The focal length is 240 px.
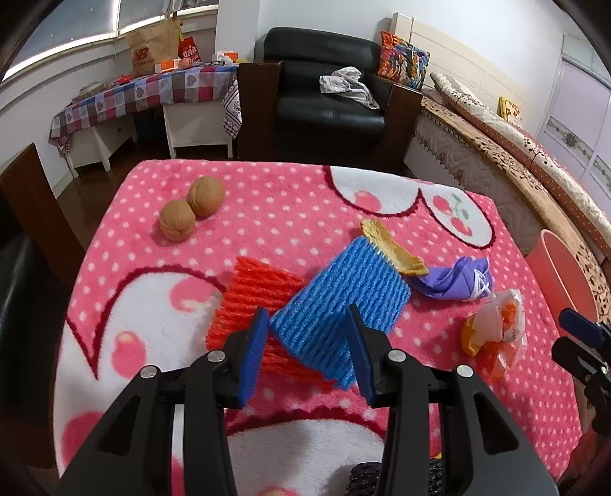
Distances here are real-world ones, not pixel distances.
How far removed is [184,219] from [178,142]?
1.238 meters

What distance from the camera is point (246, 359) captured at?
0.078 metres

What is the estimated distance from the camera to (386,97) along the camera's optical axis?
37.14 inches

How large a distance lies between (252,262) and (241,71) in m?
1.037

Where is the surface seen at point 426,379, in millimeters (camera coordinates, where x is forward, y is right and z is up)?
(62, 40, -43)

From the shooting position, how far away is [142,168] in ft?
0.698

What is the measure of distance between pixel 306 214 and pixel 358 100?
45.30 inches

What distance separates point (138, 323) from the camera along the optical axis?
0.125m

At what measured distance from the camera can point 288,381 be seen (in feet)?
0.407

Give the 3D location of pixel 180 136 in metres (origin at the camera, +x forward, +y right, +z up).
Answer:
(1.042, -0.687, 0.628)

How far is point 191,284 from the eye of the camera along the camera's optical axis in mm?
154

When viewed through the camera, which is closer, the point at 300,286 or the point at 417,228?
the point at 300,286

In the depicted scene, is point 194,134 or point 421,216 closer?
point 421,216

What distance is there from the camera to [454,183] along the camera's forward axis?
830mm

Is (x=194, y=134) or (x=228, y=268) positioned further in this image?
(x=194, y=134)

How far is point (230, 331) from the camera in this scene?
0.395ft

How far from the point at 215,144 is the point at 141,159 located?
550mm
